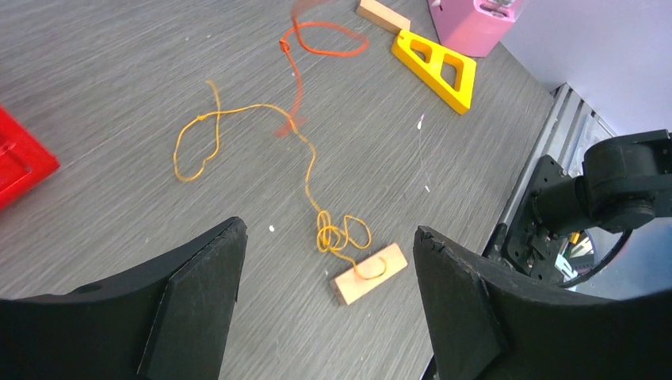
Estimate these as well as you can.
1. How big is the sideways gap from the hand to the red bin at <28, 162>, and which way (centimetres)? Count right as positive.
-18.8
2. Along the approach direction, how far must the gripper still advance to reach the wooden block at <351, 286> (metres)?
0.044
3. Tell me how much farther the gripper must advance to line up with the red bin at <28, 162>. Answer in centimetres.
6.8
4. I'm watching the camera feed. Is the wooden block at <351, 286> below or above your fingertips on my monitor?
Below.
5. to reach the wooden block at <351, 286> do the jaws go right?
Yes.
